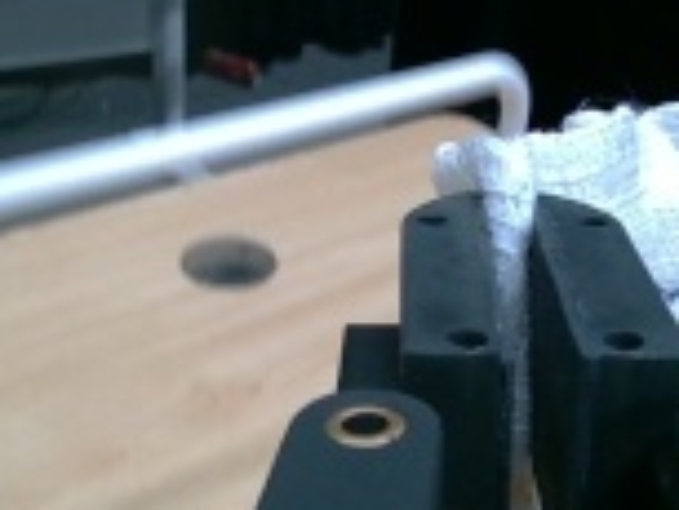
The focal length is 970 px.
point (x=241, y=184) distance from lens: 22.8 inches
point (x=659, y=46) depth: 54.8 inches
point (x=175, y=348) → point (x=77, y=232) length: 4.5 inches
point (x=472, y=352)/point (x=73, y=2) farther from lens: point (x=73, y=2)
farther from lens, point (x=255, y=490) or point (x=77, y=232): point (x=77, y=232)
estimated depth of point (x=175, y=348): 17.5 inches
